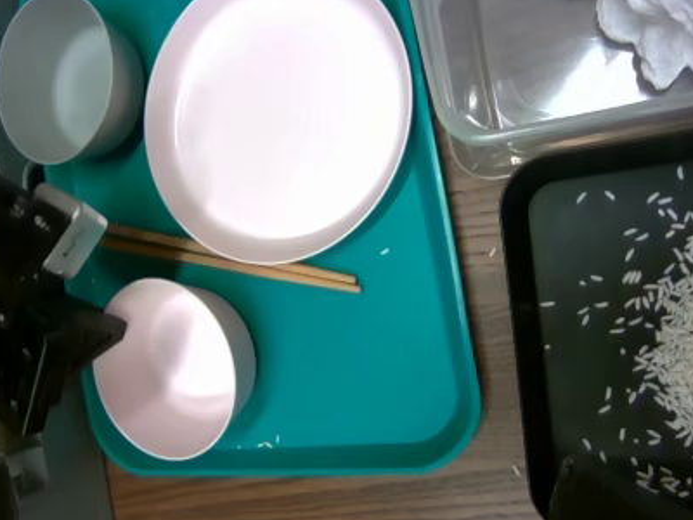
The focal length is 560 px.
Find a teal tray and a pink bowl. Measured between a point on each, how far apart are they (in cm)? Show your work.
Teal tray: pixel (364, 404), depth ≈ 35.1 cm
Pink bowl: pixel (175, 373), depth ≈ 41.2 cm
Difference across the image ≈ 12.9 cm
Depth difference = 41.2 - 35.1 = 6.1 cm
Distance = √(difference across the image² + depth difference²) = √(12.9² + 6.1²) = 14.3 cm
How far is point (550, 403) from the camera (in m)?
0.301
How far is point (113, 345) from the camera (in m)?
0.378
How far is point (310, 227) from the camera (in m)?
0.354
